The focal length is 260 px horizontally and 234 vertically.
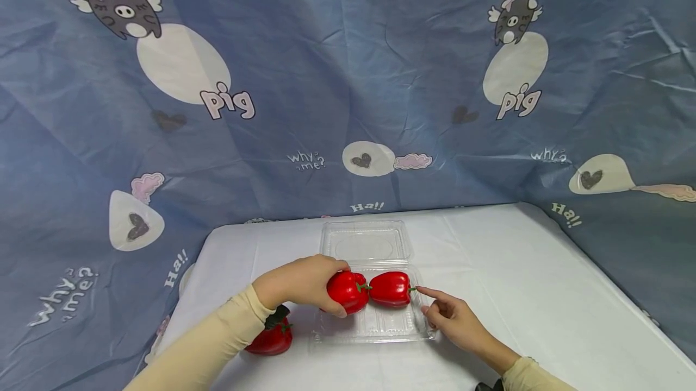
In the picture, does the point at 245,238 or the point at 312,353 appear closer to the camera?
the point at 312,353

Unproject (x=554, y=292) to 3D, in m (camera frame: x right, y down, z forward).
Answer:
(0.438, 0.238, 0.571)

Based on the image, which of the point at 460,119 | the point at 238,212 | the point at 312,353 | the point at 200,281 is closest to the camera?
the point at 312,353

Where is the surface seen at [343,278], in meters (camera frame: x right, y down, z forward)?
(-0.020, 0.161, 0.451)

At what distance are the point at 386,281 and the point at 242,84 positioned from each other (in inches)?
20.13

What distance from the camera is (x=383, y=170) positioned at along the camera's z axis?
0.624 metres

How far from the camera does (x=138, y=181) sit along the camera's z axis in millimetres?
501

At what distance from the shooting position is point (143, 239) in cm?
46.4

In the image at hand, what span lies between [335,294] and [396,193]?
0.371m

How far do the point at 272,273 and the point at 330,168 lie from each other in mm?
328

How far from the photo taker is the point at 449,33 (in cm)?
43.3

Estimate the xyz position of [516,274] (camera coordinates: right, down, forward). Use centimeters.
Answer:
(38.7, 21.1, 62.1)

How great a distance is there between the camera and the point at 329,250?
2.227 feet

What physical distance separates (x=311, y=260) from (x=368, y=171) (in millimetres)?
300

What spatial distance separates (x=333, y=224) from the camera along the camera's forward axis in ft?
2.423

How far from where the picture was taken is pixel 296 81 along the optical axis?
1.471ft

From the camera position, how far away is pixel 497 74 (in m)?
0.497

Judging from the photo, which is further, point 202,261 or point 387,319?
point 202,261

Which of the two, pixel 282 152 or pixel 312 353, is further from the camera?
pixel 282 152

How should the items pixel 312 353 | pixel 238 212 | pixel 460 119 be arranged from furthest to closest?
pixel 238 212 → pixel 460 119 → pixel 312 353

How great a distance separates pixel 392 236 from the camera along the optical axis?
0.721 meters

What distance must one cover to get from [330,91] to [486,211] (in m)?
0.623

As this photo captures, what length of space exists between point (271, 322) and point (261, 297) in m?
0.072
